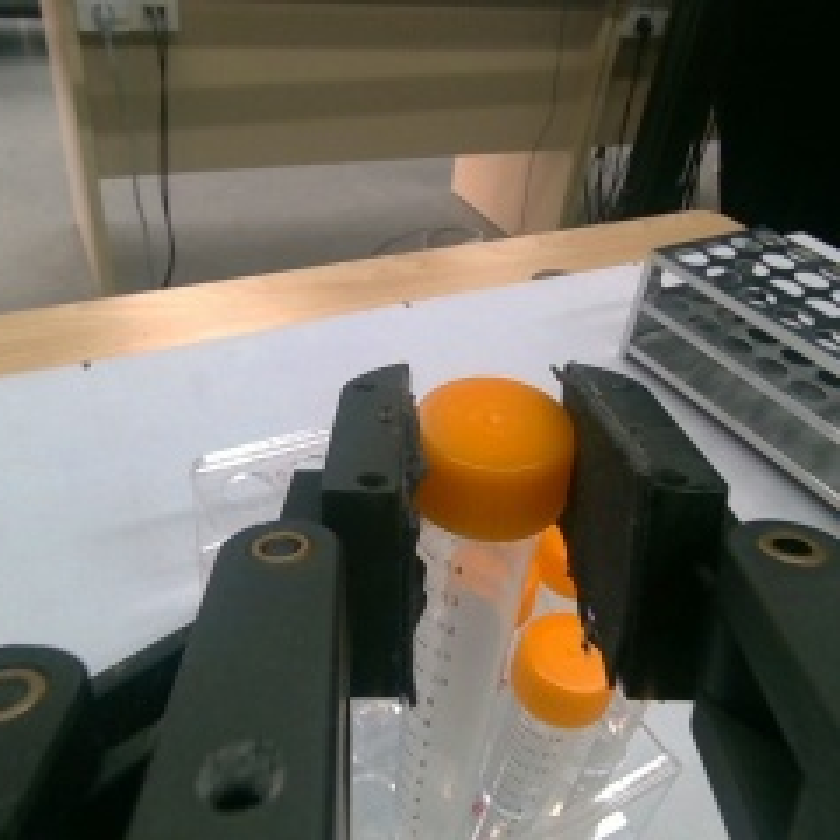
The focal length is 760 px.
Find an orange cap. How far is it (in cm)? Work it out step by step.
Position in the image: (561, 691)
Edge pixels: (541, 616), (571, 724)
Apparent size = √((571 − 541)² + (724 − 616)²) = 112 px
True size ≈ 2.1 cm
Distance = focal length × true size / apparent size = 760 × 2.1 / 112 = 14.2 cm
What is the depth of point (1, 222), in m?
2.00
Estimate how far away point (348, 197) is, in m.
2.34
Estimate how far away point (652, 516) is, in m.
0.08
